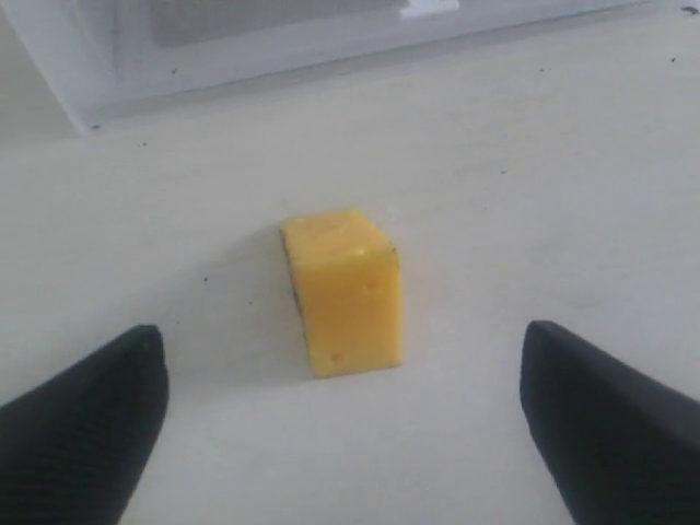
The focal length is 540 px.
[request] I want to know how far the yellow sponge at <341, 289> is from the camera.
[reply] 16 cm.
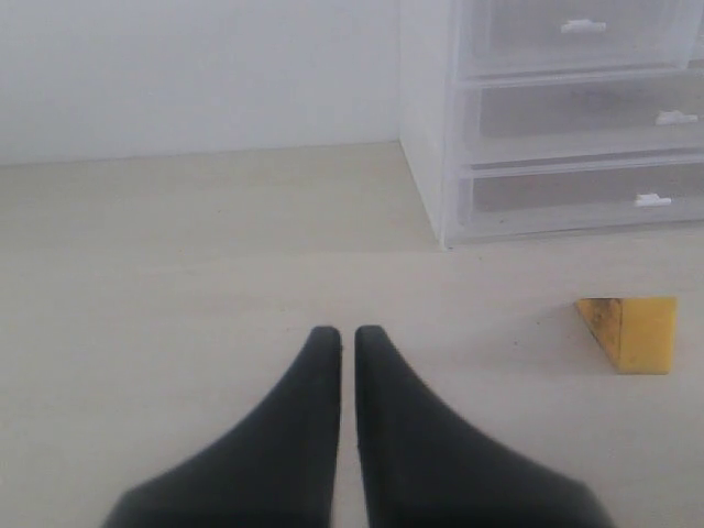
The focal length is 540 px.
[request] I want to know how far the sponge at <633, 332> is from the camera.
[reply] 34 cm.
